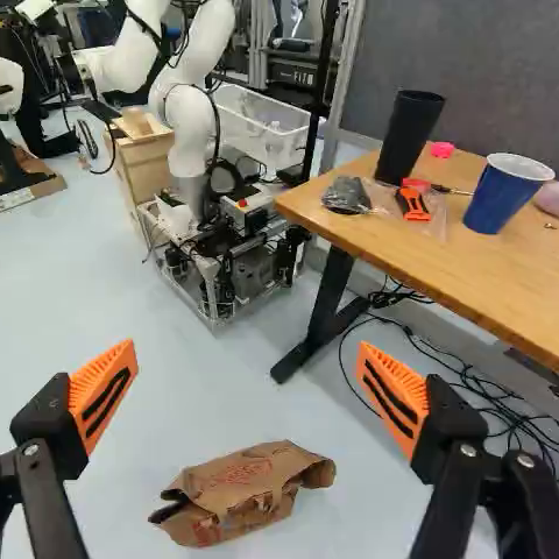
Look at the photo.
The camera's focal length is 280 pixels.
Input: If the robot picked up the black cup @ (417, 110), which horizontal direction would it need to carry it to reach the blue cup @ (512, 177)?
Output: right
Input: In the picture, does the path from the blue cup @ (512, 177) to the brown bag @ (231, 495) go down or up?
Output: down
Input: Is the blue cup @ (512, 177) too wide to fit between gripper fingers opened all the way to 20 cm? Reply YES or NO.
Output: NO
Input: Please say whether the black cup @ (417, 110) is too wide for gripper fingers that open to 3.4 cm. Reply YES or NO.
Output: YES
